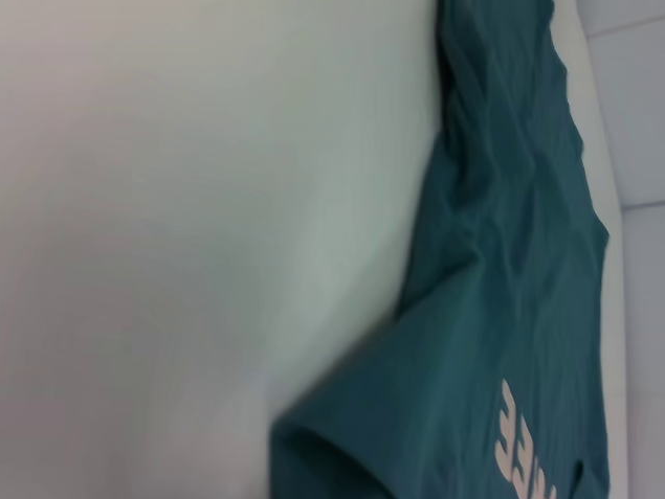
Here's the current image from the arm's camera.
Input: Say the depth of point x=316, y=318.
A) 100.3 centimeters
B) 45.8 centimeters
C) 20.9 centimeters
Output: C
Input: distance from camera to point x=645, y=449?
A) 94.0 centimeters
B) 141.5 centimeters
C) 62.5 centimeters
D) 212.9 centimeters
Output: A
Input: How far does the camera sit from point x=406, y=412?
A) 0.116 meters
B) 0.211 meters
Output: B
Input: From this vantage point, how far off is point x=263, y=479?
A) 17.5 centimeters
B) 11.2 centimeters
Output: A
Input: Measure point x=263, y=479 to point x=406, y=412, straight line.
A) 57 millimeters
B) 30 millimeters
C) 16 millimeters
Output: A
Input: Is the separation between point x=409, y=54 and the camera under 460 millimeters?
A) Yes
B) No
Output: A
